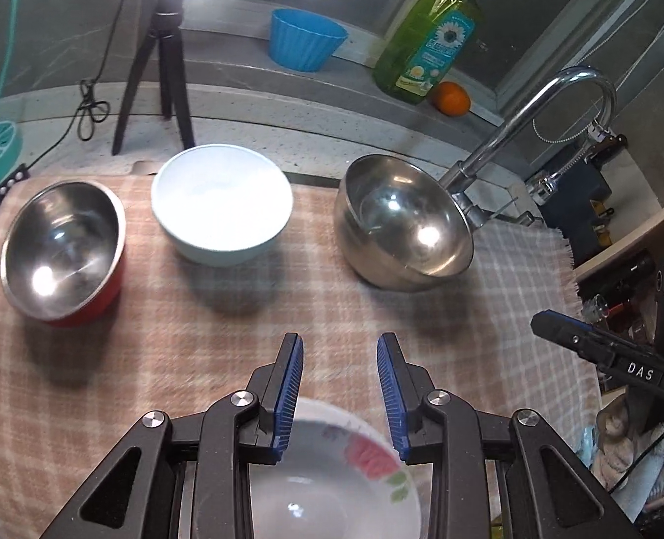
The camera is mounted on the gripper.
<question>distance camera the spot at x=360, y=13
1: 36 cm
2: 18 cm</question>
<answer>1: 36 cm</answer>
<question>What margin of depth does the spot at x=492, y=405 have over the spot at x=216, y=335?
1: 3 cm
2: 7 cm
3: 5 cm</question>
<answer>2: 7 cm</answer>
<question>The spot at x=471, y=158 farther than the spot at x=293, y=352 by?
1: 12 cm
2: 23 cm</question>
<answer>2: 23 cm</answer>
